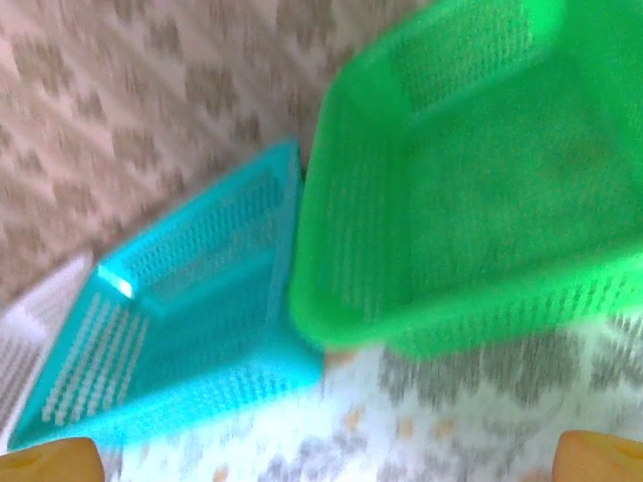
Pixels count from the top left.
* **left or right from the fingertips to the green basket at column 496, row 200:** right
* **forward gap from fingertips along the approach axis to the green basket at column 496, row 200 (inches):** 12
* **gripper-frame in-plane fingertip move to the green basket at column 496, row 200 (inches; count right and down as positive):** 6, 1
